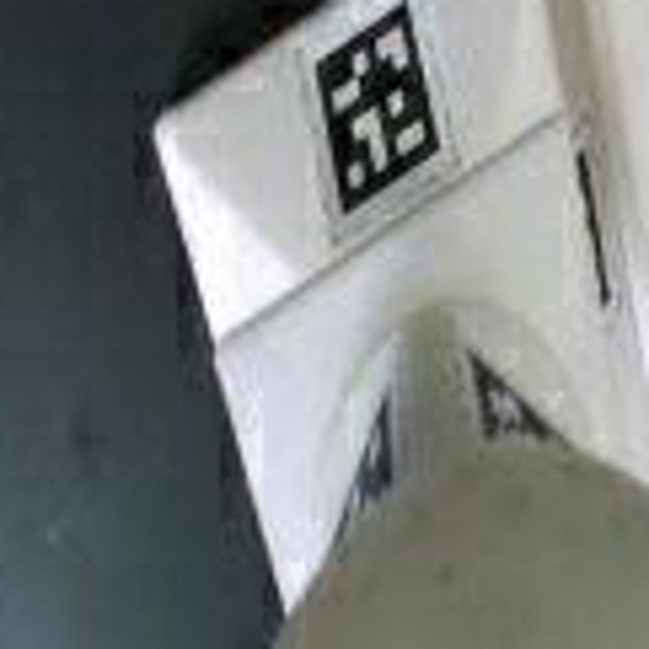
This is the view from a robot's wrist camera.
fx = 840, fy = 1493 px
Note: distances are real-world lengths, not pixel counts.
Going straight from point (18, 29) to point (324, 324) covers 9.2 centimetres.
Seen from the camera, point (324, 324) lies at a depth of 13.1 centimetres.
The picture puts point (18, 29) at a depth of 18.9 centimetres.
